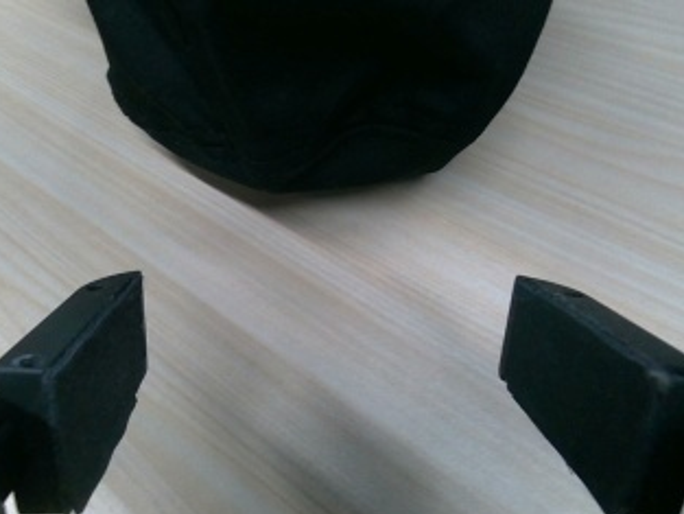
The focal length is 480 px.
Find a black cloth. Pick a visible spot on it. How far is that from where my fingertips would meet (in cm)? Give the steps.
Where the fingertips would meet: pixel (314, 298), depth ≈ 11.2 cm
Black cloth: pixel (304, 92), depth ≈ 13.6 cm
Ahead = object depth - fingertip depth = 13.6 - 11.2 = 2.4 cm
Right of the fingertips ≈ -0.1 cm
Down from the fingertips ≈ -5.7 cm
Straight-line distance = sqrt(ahead^2 + right^2 + down^2) = sqrt(2.4^2 + (-0.1)^2 + (-5.7)^2) = 6.2 cm
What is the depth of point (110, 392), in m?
0.080
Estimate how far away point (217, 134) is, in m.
0.151
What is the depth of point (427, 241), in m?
0.168
